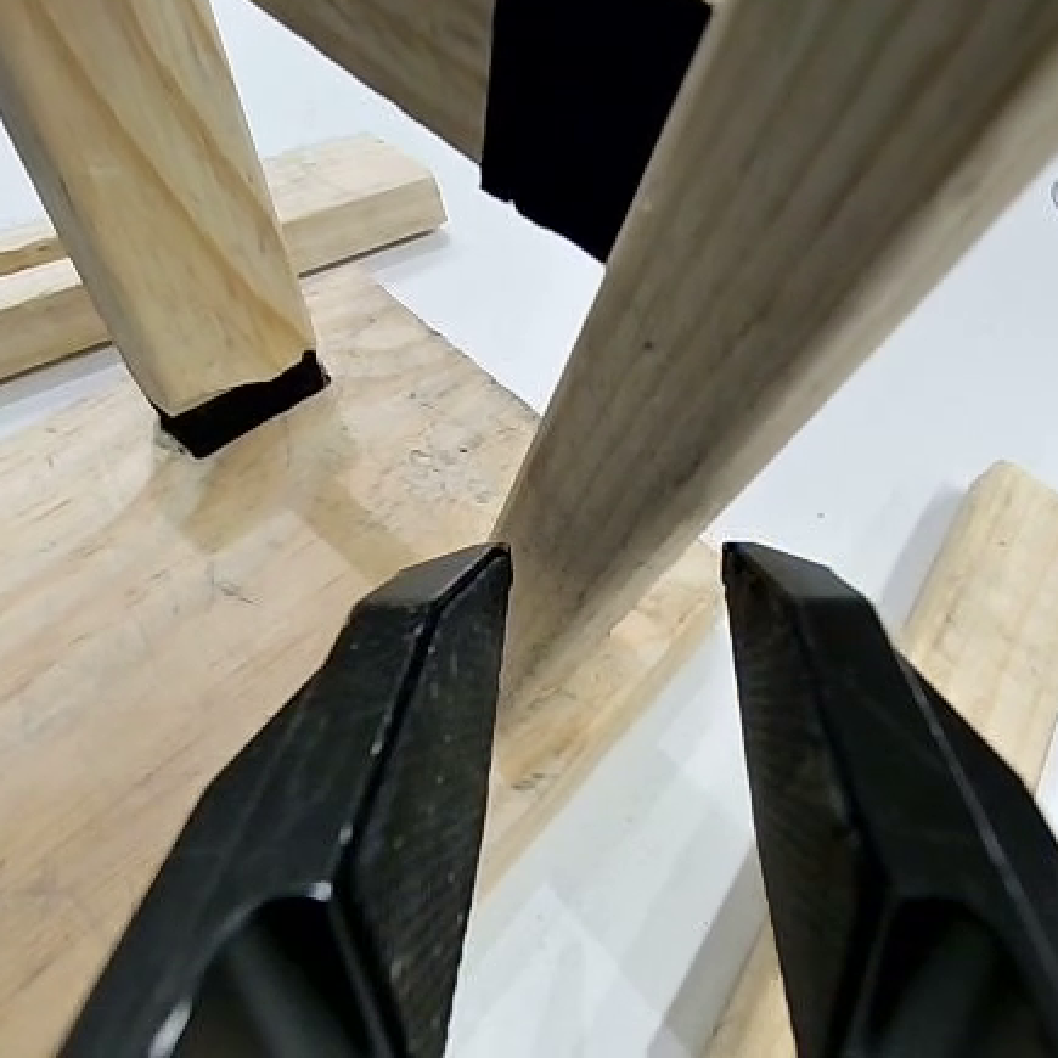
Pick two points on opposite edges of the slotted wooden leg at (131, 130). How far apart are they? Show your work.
Actual span ~ 3.9 cm
Opposite edges: (33, 176), (232, 84)
Span in the image = sqrt((232 - 33)**2 + (176 - 84)**2) = 219 px
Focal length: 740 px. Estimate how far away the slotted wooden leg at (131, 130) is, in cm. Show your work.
Distance = focal length * actual span / span in the image = 740 * 3.9 / 219 = 13.2 cm
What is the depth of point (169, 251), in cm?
14.8
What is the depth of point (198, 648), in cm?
14.4
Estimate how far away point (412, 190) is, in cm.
23.9
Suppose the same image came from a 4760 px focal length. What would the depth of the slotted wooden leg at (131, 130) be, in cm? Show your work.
Distance = focal length * actual span / span in the image = 4760 * 3.9 / 219 = 84.8 cm
